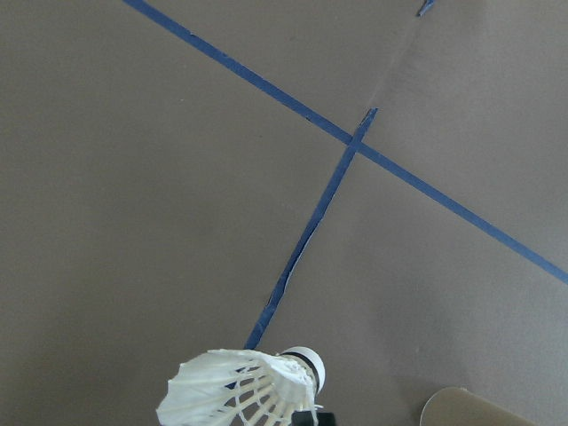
| the spot at pixel x=130, y=282/the spot at pixel x=417, y=282 farther from lens | The spot at pixel x=417, y=282 |
| the spot at pixel x=13, y=263/the spot at pixel x=346, y=256 farther from lens | The spot at pixel x=346, y=256 |
| distance from the spot at pixel x=13, y=263 to the spot at pixel x=417, y=282 | 33.1cm |
| the spot at pixel x=276, y=196 camera depth | 35.8cm |
